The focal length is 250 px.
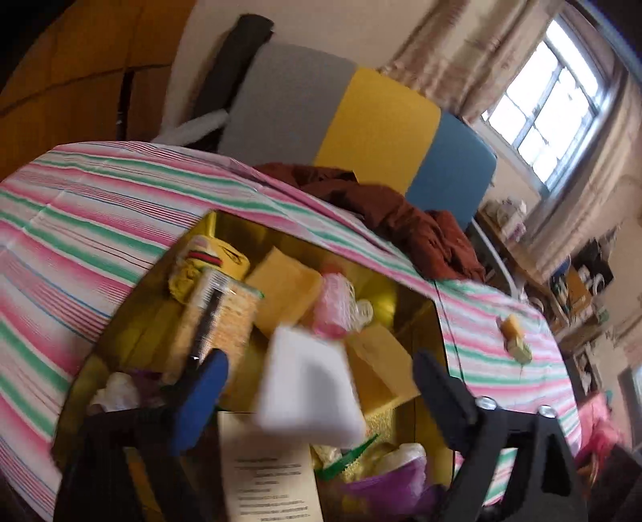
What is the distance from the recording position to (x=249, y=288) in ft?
0.625

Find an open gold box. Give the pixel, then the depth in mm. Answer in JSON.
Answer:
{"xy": [257, 225], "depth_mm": 243}

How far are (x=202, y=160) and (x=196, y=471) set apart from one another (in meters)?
0.467

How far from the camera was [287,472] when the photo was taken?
3.96 inches

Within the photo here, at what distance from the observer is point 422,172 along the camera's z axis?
837mm

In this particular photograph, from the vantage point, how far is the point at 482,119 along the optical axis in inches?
35.58

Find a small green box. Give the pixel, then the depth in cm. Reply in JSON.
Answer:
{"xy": [519, 351], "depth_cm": 36.6}

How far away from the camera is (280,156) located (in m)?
0.816

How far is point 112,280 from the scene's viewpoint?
0.185 metres

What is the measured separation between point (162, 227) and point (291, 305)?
196mm

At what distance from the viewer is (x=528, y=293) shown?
3.660ft

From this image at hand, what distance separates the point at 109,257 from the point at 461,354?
47.5 centimetres

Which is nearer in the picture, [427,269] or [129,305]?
[129,305]

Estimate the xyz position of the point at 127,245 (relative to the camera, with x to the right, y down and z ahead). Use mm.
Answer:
(-220, -40, 217)

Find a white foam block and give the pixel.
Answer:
(309, 386)

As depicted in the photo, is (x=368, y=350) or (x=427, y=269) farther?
(x=427, y=269)

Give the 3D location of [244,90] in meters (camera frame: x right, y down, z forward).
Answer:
(-0.272, -0.688, 0.666)

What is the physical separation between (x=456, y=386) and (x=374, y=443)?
15.3 centimetres

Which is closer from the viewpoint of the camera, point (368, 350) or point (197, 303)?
point (197, 303)

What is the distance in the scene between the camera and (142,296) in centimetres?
15.5

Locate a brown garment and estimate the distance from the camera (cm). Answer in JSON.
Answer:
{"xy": [401, 217], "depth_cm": 41.2}
